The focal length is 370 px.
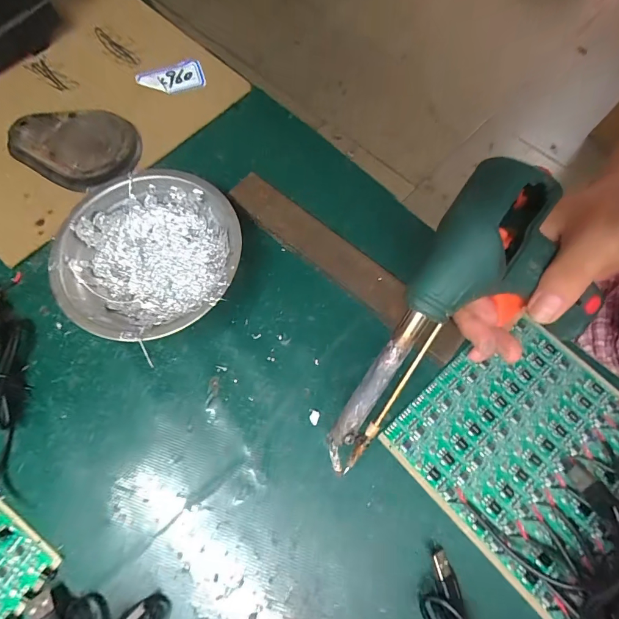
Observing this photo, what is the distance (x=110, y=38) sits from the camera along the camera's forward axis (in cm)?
34.9

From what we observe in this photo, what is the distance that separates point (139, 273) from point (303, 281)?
0.410 feet

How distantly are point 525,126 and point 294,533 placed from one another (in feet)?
5.869

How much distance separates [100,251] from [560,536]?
14.35 inches

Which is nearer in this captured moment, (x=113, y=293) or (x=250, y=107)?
(x=113, y=293)

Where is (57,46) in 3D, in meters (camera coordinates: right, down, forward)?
(-0.233, -0.243, 0.341)

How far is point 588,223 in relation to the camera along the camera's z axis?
210 millimetres

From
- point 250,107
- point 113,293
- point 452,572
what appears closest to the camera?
point 452,572

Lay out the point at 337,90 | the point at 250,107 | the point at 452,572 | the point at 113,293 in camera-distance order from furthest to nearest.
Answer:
the point at 337,90 > the point at 250,107 > the point at 113,293 > the point at 452,572

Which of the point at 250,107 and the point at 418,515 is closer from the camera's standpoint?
the point at 418,515

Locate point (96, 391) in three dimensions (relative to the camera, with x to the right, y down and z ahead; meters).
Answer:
(-0.150, 0.058, 0.260)

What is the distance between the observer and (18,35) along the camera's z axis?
327mm

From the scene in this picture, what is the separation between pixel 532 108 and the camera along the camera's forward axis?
4.748 ft

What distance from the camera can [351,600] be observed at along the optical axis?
0.720 feet

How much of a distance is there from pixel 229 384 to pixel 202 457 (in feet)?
0.165

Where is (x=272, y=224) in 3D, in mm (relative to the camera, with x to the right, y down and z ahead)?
(-28, -65, 285)

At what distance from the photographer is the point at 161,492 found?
0.790ft

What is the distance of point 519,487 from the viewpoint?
0.237 metres

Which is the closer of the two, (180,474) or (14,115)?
(180,474)

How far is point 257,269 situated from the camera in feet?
0.955

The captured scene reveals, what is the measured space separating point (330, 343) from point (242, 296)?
3.02 inches

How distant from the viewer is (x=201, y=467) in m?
0.244

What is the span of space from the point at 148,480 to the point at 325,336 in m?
0.153
